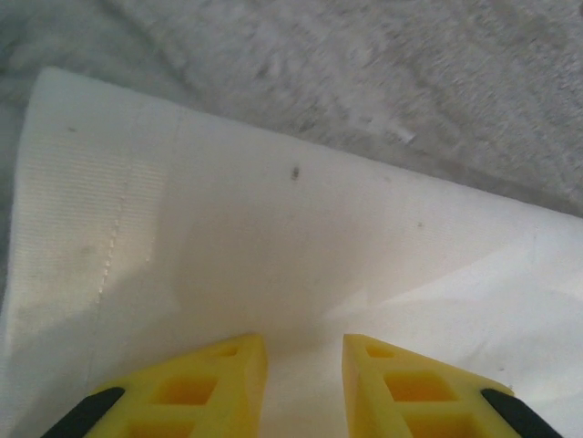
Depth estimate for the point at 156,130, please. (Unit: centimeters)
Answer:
About 7.6 cm
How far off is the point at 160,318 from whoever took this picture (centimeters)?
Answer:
About 8.0 cm
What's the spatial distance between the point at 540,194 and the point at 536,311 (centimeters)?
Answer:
About 4.4 cm
